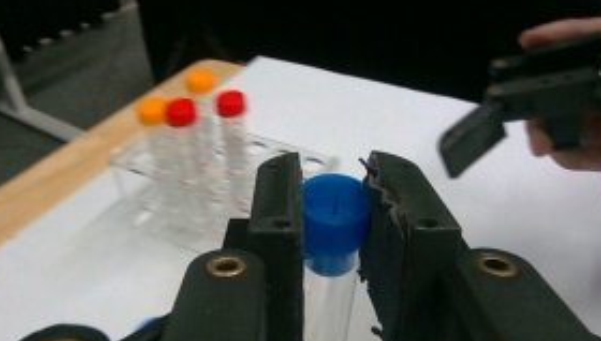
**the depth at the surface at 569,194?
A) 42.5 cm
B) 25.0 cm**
A

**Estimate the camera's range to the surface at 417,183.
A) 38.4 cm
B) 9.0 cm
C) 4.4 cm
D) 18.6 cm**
B

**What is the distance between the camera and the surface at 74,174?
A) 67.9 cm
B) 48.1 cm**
B

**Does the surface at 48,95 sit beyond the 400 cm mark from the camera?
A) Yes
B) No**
B

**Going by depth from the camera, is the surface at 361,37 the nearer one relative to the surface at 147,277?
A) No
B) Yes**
A

